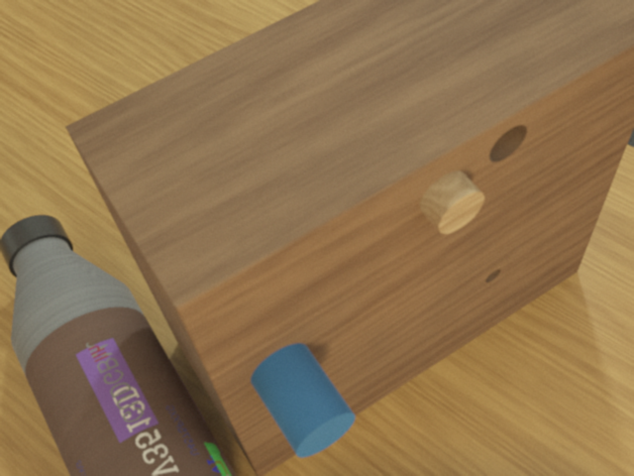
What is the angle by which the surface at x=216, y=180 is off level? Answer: 0°.
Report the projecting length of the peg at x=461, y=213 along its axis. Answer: 0.01 meters.
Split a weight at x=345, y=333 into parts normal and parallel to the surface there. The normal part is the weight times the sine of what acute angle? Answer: 0°.
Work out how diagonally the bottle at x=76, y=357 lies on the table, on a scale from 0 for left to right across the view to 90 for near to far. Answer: 58°.
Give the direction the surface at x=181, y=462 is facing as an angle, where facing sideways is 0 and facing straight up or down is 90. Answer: 61°.
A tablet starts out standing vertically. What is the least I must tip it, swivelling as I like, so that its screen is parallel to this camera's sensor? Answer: 57°.
